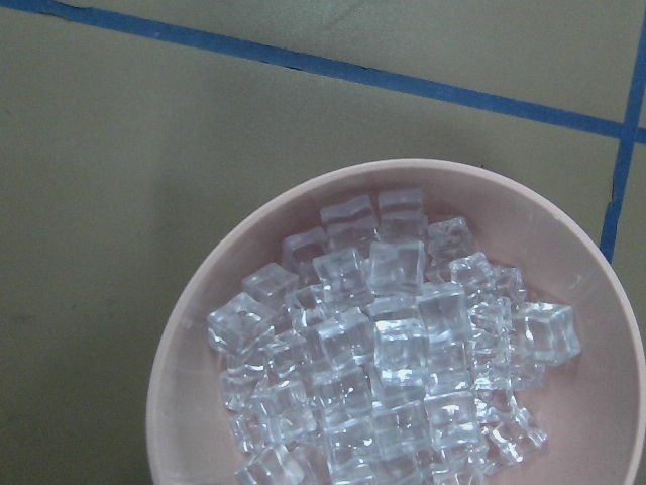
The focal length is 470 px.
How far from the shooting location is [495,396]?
235mm

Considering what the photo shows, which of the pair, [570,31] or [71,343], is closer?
[71,343]

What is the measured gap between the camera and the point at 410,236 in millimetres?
220

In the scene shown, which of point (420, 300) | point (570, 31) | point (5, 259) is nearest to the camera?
point (420, 300)

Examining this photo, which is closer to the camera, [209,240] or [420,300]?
[420,300]

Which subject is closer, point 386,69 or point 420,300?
point 420,300

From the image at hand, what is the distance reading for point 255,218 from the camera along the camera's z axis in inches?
6.84

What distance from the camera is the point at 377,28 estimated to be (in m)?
0.27

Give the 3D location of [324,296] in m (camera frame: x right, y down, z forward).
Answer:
(0.000, 0.026, 0.219)

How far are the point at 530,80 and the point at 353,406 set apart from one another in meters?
0.22

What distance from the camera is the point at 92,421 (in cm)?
26.6

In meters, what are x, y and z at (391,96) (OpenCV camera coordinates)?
(0.039, -0.085, 0.274)

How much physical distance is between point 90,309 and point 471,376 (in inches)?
8.25

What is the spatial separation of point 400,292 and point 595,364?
0.315 ft

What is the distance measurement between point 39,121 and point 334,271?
18.4cm

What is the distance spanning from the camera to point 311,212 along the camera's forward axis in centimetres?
21.7

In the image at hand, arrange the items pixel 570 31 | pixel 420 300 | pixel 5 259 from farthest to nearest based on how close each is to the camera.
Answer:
pixel 570 31, pixel 5 259, pixel 420 300

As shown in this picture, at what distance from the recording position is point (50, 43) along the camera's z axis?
0.26 m

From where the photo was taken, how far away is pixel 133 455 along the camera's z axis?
26.9 cm

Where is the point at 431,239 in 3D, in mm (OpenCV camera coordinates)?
(53, 0, 230)

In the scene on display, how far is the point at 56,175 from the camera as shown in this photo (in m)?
0.26

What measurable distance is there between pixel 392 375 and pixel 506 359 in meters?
0.06

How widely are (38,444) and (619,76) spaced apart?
40.8cm
